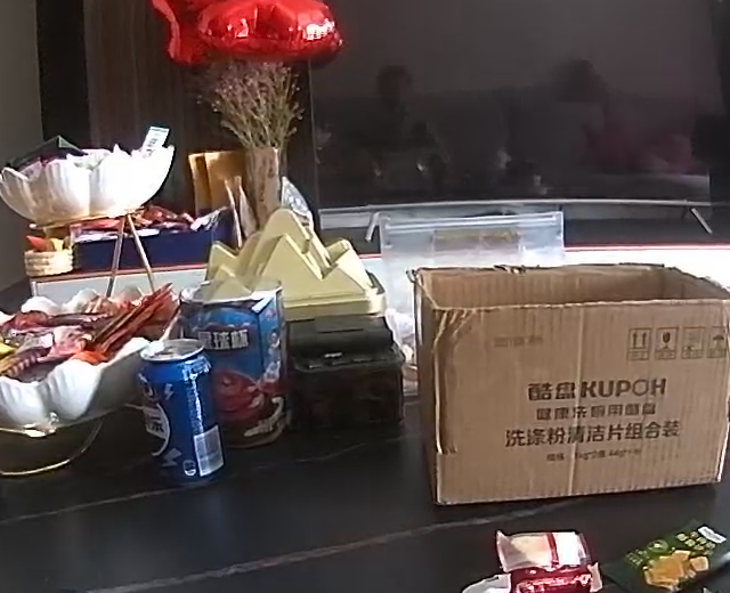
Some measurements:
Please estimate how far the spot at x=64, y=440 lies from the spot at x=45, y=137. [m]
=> 3.70
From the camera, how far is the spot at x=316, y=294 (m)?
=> 0.73
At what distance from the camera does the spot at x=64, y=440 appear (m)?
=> 0.66
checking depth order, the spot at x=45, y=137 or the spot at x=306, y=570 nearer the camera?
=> spot at x=306, y=570
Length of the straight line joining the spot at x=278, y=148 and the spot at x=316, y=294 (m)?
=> 1.22
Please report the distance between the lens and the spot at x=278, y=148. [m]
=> 1.88
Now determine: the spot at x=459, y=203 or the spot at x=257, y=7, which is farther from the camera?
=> spot at x=459, y=203
